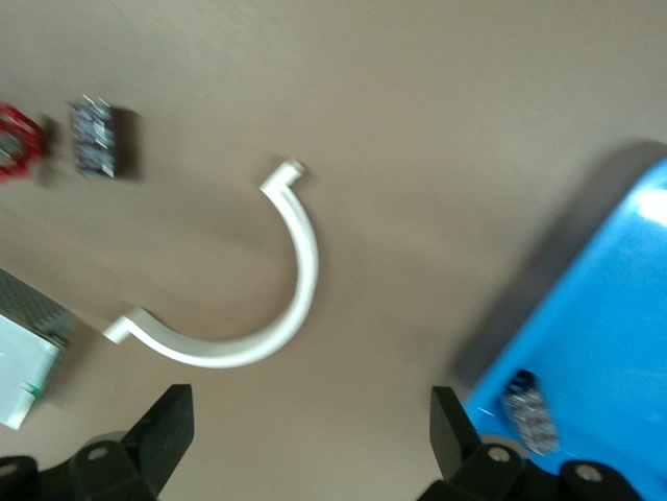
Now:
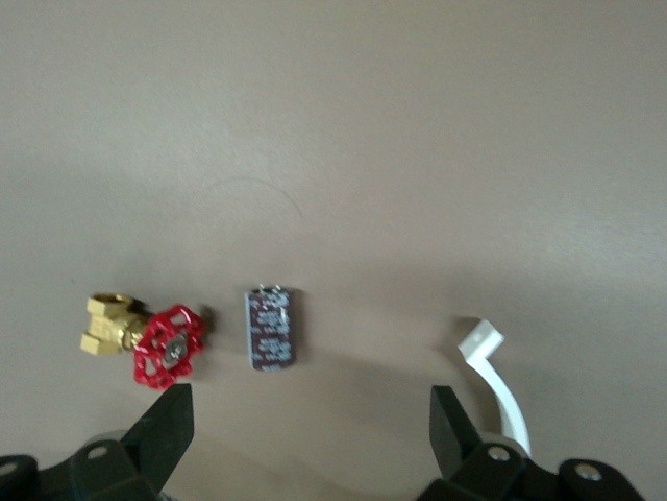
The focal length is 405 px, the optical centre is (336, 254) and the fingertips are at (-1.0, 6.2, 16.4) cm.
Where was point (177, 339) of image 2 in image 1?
[8, 139]
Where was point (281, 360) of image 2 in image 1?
[104, 170]
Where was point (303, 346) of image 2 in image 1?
[132, 164]
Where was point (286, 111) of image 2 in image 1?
out of view
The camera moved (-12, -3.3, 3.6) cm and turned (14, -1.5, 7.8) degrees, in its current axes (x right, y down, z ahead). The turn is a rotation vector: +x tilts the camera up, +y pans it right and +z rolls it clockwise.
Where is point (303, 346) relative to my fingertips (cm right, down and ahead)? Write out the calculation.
In image 1: (132, 164)
Lens distortion: small
Without the rotation = (132, 164) rotated by (-14, 1.5, -7.8) degrees = (145, 291)
Parallax in x = 145 - 303 = -158 px
Pixels from centre = 145 - 336 = -191 px
Depth = (focal length * move right - pixels from centre * move ahead) / parallax = (405 * (-12) - (-191) * 3.6) / (-158) = (-4860 - (-687.6)) / (-158) = -4172.4 / (-158) = 26.4 cm
Right of the camera = (x - centre x) * depth / focal length = (303 - 336) * 26.4 / 405 = -2.2 cm
Down from the camera = (y - centre y) * depth / focal length = (346 - 254) * 26.4 / 405 = 6.0 cm
From the fingertips = (right, down, depth) - fingertips = (-2.2, 6.0, 26.4) - (-1.0, 6.2, 16.4) = (-1.2, -0.2, 10.0) cm
Between the fingers? no
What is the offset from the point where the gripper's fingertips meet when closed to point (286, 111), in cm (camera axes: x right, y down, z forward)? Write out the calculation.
In image 1: out of view, so can't triangulate
Depth: about 25.5 cm
Right of the camera = (x - centre x) * depth / focal length = (286 - 336) * 25.5 / 405 = -3.1 cm
Down from the camera = (y - centre y) * depth / focal length = (111 - 254) * 25.5 / 405 = -9.0 cm
From the fingertips = (right, down, depth) - fingertips = (-3.1, -9.0, 25.5) - (-1.0, 6.2, 16.4) = (-2.1, -15.2, 9.1) cm
Between the fingers? no
